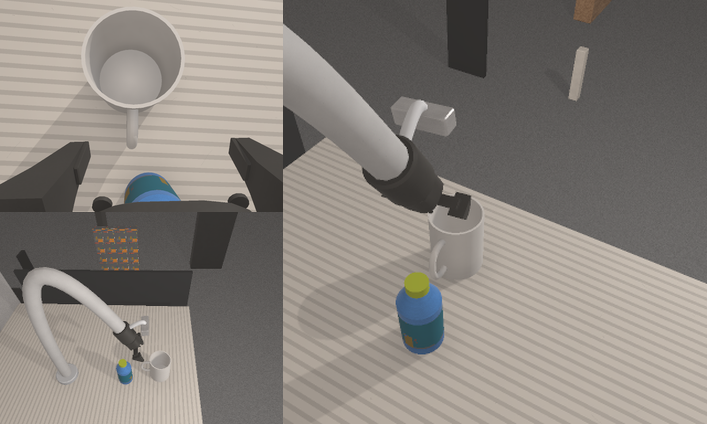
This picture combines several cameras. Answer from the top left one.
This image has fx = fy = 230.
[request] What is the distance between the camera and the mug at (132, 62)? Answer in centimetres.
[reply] 28.9 cm
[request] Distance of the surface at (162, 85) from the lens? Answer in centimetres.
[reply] 27.9 cm
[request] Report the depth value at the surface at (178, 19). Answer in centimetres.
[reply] 30.2 cm
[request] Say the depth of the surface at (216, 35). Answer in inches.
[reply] 12.0 in
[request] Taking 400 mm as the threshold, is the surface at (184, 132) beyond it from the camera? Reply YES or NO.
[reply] NO
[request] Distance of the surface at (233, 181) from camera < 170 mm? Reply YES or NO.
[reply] NO
